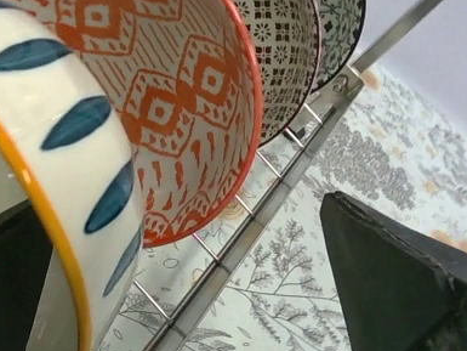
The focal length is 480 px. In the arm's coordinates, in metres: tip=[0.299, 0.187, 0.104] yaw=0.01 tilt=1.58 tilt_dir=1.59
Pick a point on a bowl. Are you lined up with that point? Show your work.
Bowl: pixel (158, 32)
Where the gripper would land, going straight down: (76, 312)
Offset right in the image ≈ -0.013 m, ignoring height (the point only appears right of the landing spot because of the viewpoint)
Offset up in the image ≈ 0.086 m
Image right, in the arm's axes = (cos(yaw), sin(yaw)) = (cos(0.01), sin(0.01)) = (1.000, 0.010)
Image up, in the arm's axes = (-sin(yaw), cos(yaw)) = (-0.010, 1.000)
Move = offset right * image right + offset up * image up = -0.013 * (1.000, 0.010) + 0.086 * (-0.010, 1.000) = (-0.014, 0.086) m
New position = tip + move = (0.299, 0.187) + (-0.014, 0.086) = (0.285, 0.273) m
Distance to move = sqrt((-0.014)^2 + 0.086^2) = 0.087 m
Lined up (within 0.02 m)? 0.087 >= 0.02, so no
